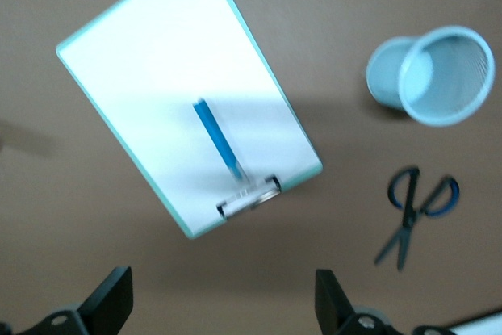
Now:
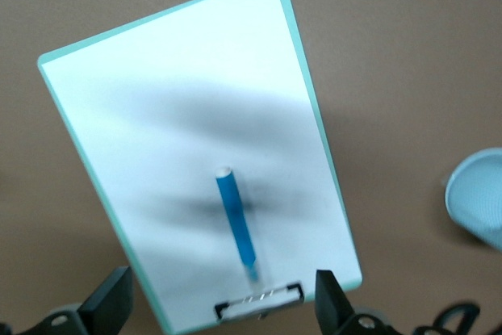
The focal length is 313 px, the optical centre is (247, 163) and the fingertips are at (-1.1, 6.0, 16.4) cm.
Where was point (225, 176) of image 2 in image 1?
[199, 103]
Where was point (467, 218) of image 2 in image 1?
[389, 97]
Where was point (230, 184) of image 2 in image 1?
[204, 108]
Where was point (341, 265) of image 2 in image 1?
[303, 157]
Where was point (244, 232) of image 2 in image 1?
[224, 142]
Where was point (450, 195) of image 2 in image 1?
[371, 82]
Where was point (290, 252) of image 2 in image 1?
[261, 152]
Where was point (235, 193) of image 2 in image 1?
[209, 115]
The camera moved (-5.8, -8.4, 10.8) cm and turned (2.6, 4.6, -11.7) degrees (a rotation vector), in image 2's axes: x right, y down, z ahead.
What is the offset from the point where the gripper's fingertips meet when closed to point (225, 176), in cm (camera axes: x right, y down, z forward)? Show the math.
Same point in image 1: (199, 103)
Lens distortion: small
Without the rotation = (199, 103) rotated by (-2.6, -4.6, 11.7) degrees = (185, 106)
Disparity in y = 106 - 176 = -70 px
Pixels from centre = 106 - 163 = -57 px
Depth = (focal length * move down - pixels from centre * move ahead) / disparity = (313 * (-8.4) - (-57) * 10.8) / (-70) = (-2629.2 - (-615.6)) / (-70) = -2013.6 / (-70) = 28.8 cm
Right of the camera = (x - centre x) * depth / focal length = (225 - 247) * 28.8 / 313 = -2.0 cm
Down from the camera = (y - centre y) * depth / focal length = (176 - 163) * 28.8 / 313 = 1.2 cm
From the fingertips = (right, down, depth) - fingertips = (-2.0, 1.2, 28.8) - (-1.1, 6.0, 16.4) = (-0.9, -4.8, 12.4) cm
Between the fingers? no
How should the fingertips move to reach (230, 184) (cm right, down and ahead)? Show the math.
Same point in image 1: (204, 108)
Lens distortion: small
Without the rotation = (204, 108) rotated by (-2.6, -4.6, 11.7) degrees = (189, 112)
Disparity in y = 112 - 184 = -72 px
Pixels from centre = 112 - 163 = -51 px
Depth = (focal length * move down - pixels from centre * move ahead) / disparity = (313 * (-8.4) - (-51) * 10.8) / (-72) = (-2629.2 - (-550.8)) / (-72) = -2078.4 / (-72) = 28.9 cm
Right of the camera = (x - centre x) * depth / focal length = (230 - 247) * 28.9 / 313 = -1.6 cm
Down from the camera = (y - centre y) * depth / focal length = (184 - 163) * 28.9 / 313 = 1.9 cm
From the fingertips = (right, down, depth) - fingertips = (-1.6, 1.9, 28.9) - (-1.1, 6.0, 16.4) = (-0.5, -4.1, 12.5) cm
Between the fingers? no
